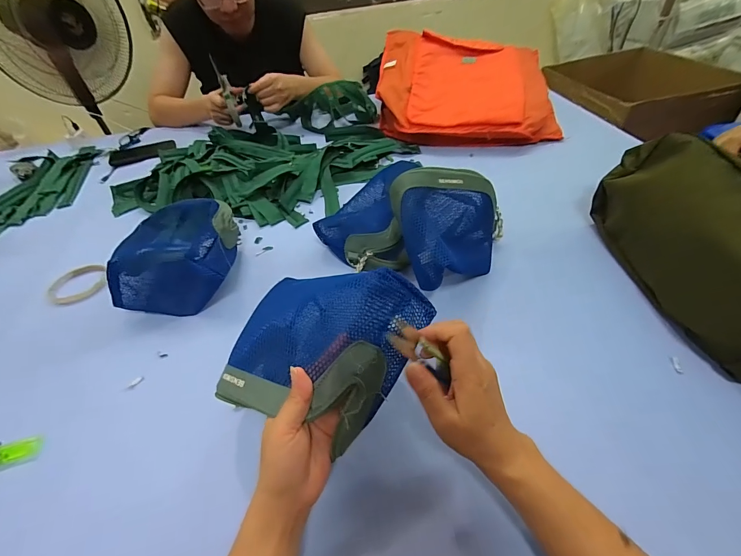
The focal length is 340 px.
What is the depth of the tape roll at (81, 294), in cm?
59.0
